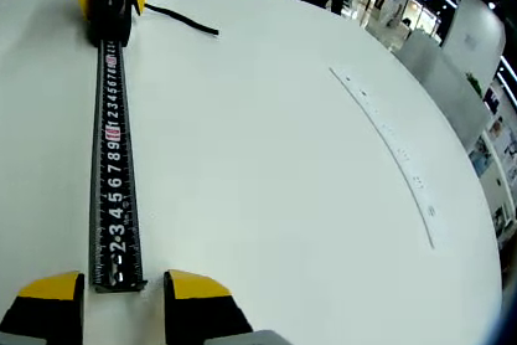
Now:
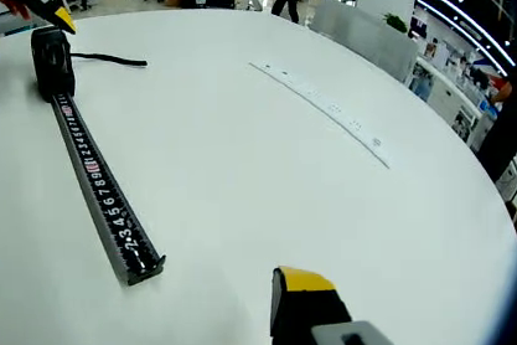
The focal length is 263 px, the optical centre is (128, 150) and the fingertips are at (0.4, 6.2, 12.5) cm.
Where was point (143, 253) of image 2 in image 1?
[127, 263]
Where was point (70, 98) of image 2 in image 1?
[119, 48]
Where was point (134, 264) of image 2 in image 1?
[108, 274]
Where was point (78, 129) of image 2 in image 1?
[115, 85]
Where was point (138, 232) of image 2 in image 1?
[131, 234]
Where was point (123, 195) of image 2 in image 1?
[133, 180]
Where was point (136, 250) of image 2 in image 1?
[121, 256]
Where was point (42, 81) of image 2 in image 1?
[94, 22]
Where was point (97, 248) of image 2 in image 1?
[81, 234]
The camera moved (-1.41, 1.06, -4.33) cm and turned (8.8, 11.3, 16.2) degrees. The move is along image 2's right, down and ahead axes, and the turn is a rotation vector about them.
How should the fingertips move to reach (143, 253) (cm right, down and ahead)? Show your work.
In image 1: (127, 263)
Lens distortion: small
Without the rotation = (127, 263) rotated by (-8.8, -11.3, -16.2) degrees = (114, 318)
Disparity in y = 318 - 253 = 65 px
Pixels from centre = 318 - 150 = 168 px
Depth = (focal length * move down - pixels from centre * move ahead) / disparity = (263 * 1.06 - 168 * (-4.33)) / 65 = (278.78 - (-727.44)) / 65 = 1006.22 / 65 = 15.5 cm
Right of the camera ~ 0.9 cm
Down from the camera ~ 6.4 cm
Offset = (right, down, depth) - fingertips = (0.9, 6.4, 15.5) - (0.4, 6.2, 12.5) = (0.5, 0.2, 3.0) cm
Between the fingers? no
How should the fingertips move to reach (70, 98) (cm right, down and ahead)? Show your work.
In image 1: (119, 48)
Lens distortion: small
Without the rotation = (119, 48) rotated by (-8.8, -11.3, -16.2) degrees = (46, 103)
Disparity in x = 46 - 70 = -24 px
Pixels from centre = 46 - 128 = -82 px
Depth = (focal length * move right - pixels from centre * move ahead) / disparity = (263 * (-1.41) - (-82) * (-4.33)) / (-24) = (-370.83 - 355.06) / (-24) = -725.89 / (-24) = 30.2 cm
Right of the camera ~ -7.0 cm
Down from the camera ~ -6.1 cm
Offset = (right, down, depth) - fingertips = (-7.0, -6.1, 30.2) - (0.4, 6.2, 12.5) = (-7.4, -12.3, 17.7) cm
Between the fingers? no
